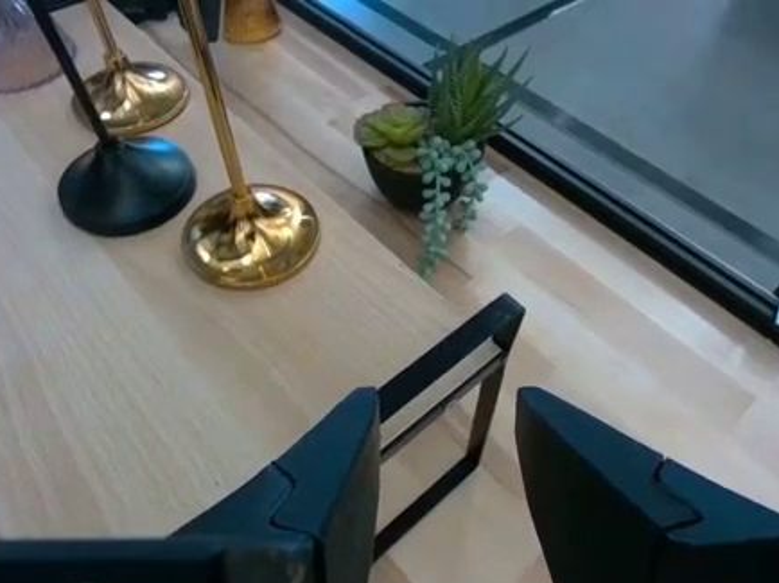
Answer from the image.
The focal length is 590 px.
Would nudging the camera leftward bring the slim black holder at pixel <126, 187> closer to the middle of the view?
yes
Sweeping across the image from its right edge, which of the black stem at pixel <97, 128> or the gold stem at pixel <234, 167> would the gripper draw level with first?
the gold stem
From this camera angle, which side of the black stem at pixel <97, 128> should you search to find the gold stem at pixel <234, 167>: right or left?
right
